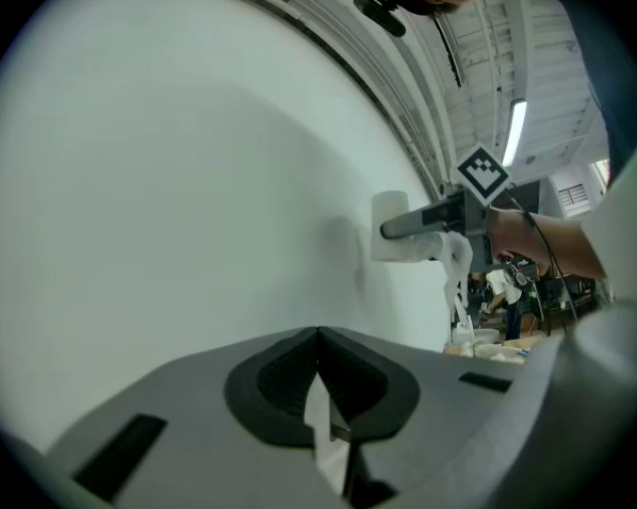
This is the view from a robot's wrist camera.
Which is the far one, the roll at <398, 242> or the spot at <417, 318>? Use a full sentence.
Of the roll at <398, 242> and the spot at <417, 318>, the camera is farther from the spot at <417, 318>.
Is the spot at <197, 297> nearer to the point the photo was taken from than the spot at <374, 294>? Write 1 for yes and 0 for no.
1
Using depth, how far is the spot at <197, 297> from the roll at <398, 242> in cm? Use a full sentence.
The Euclidean distance from the spot at <197, 297> to the roll at <398, 242> measures 22.5 centimeters.
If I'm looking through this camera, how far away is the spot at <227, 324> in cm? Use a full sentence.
The camera is separated from the spot at <227, 324> by 10.6 centimeters.
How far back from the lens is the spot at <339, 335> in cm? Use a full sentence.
The camera sees the spot at <339, 335> at a depth of 9.5 centimeters.
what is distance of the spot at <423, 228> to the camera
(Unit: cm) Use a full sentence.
The distance between the lens and the spot at <423, 228> is 17.2 centimeters.
